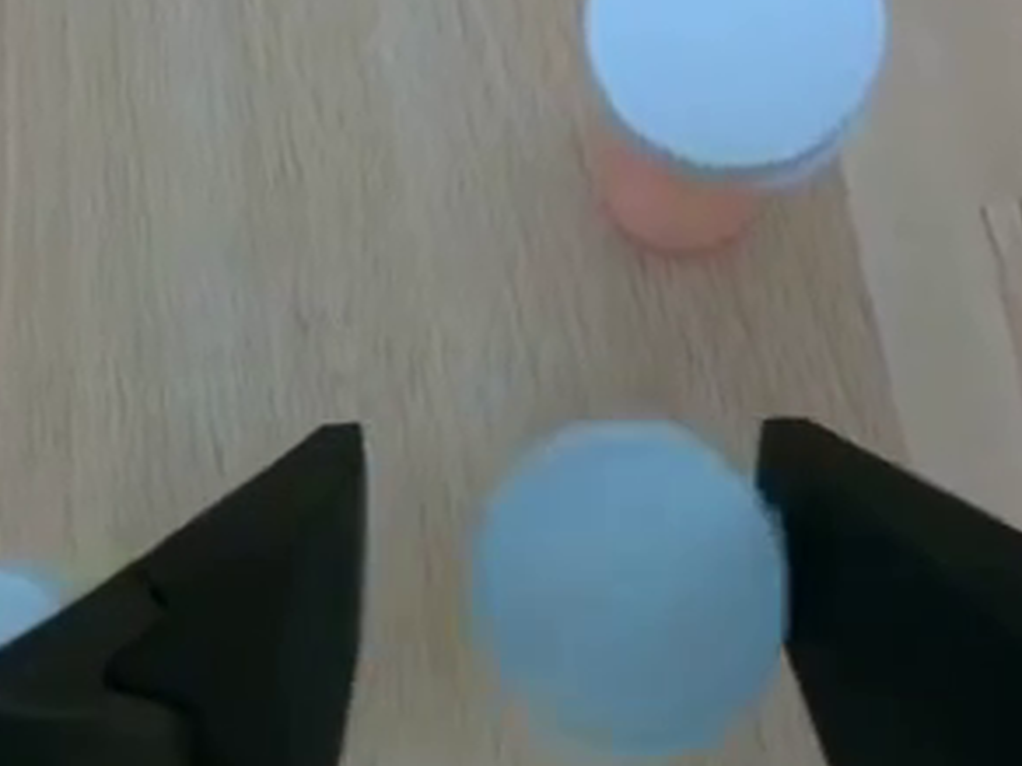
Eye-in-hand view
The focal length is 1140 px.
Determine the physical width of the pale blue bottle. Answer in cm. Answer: 2.5 cm
